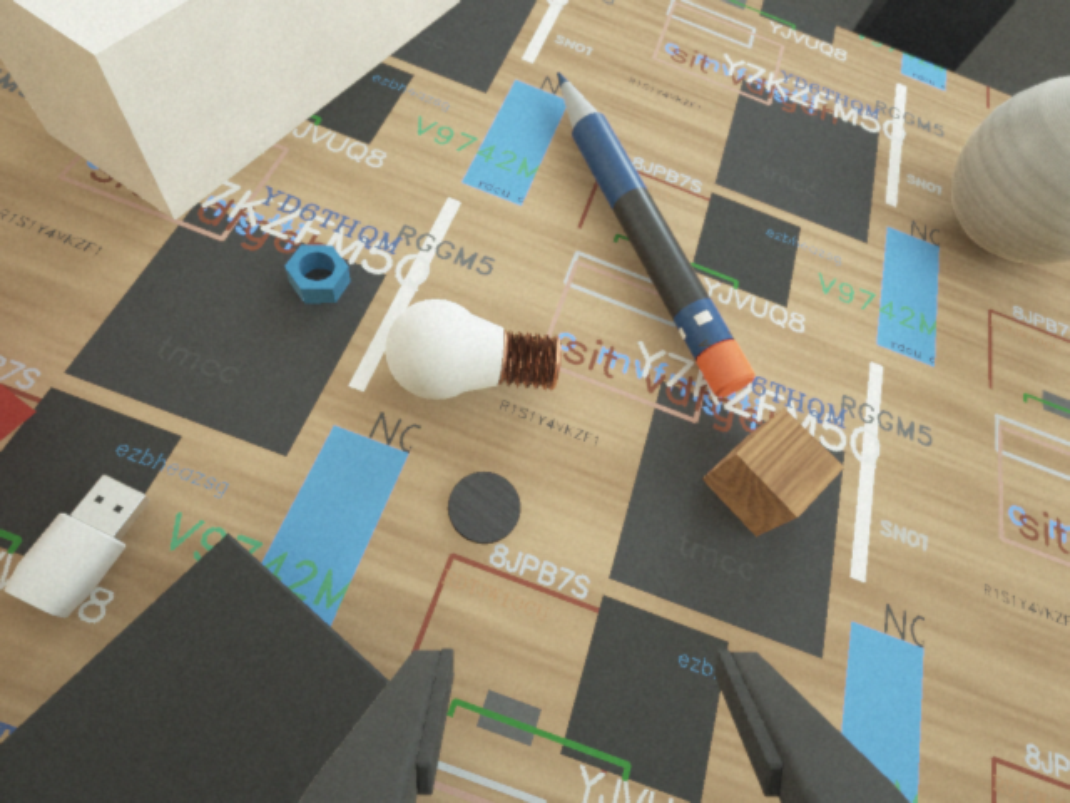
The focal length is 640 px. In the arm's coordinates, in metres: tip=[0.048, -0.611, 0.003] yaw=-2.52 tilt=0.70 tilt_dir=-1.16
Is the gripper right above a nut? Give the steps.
Nut: at (315, 261)
Spot straight below the gripper: (534, 671)
Gap right in the image: about -0.072 m
Gap up in the image: about 0.118 m
Image right, in the arm's axes = (cos(yaw), sin(yaw)) = (cos(-2.52), sin(-2.52)) = (-0.813, -0.582)
Image up, in the arm's axes = (-sin(yaw), cos(yaw)) = (0.582, -0.813)
Move = gap right * image right + gap up * image up = -0.072 * (-0.813, -0.582) + 0.118 * (0.582, -0.813) = (0.127, -0.054) m
Target = tip + move = (0.048, -0.611) + (0.127, -0.054) = (0.175, -0.665) m
Distance to move = sqrt(0.127^2 + (-0.054)^2) = 0.138 m
Lined up (within 0.02 m)? 0.138 >= 0.02, so no
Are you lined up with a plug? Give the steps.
Plug: at (77, 549)
Spot straight below the gripper: (534, 671)
Gap right in the image: about -0.112 m
Gap up in the image: about 0.025 m
Image right, in the arm's axes = (cos(yaw), sin(yaw)) = (cos(-2.52), sin(-2.52)) = (-0.813, -0.582)
Image up, in the arm's axes = (-sin(yaw), cos(yaw)) = (0.582, -0.813)
Move = gap right * image right + gap up * image up = -0.112 * (-0.813, -0.582) + 0.025 * (0.582, -0.813) = (0.106, 0.045) m
Target = tip + move = (0.048, -0.611) + (0.106, 0.045) = (0.154, -0.566) m
Distance to move = sqrt(0.106^2 + 0.045^2) = 0.115 m
Lined up (within 0.02 m)? 0.115 >= 0.02, so no
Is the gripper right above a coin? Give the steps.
Coin: at (484, 507)
Spot straight below the gripper: (534, 671)
Gap right in the image: about -0.016 m
Gap up in the image: about 0.042 m
Image right, in the arm's axes = (cos(yaw), sin(yaw)) = (cos(-2.52), sin(-2.52)) = (-0.813, -0.582)
Image up, in the arm's axes = (-sin(yaw), cos(yaw)) = (0.582, -0.813)
Move = gap right * image right + gap up * image up = -0.016 * (-0.813, -0.582) + 0.042 * (0.582, -0.813) = (0.037, -0.025) m
Target = tip + move = (0.048, -0.611) + (0.037, -0.025) = (0.085, -0.636) m
Distance to move = sqrt(0.037^2 + (-0.025)^2) = 0.045 m
Lined up (within 0.02 m)? 0.045 >= 0.02, so no
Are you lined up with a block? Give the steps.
Block: at (773, 474)
Spot straight below the gripper: (534, 671)
Gap right in the image: about 0.063 m
Gap up in the image: about 0.050 m
Image right, in the arm's axes = (cos(yaw), sin(yaw)) = (cos(-2.52), sin(-2.52)) = (-0.813, -0.582)
Image up, in the arm's axes = (-sin(yaw), cos(yaw)) = (0.582, -0.813)
Move = gap right * image right + gap up * image up = 0.063 * (-0.813, -0.582) + 0.050 * (0.582, -0.813) = (-0.022, -0.077) m
Target = tip + move = (0.048, -0.611) + (-0.022, -0.077) = (0.026, -0.688) m
Distance to move = sqrt((-0.022)^2 + (-0.077)^2) = 0.080 m
Lined up (within 0.02 m)? 0.080 >= 0.02, so no
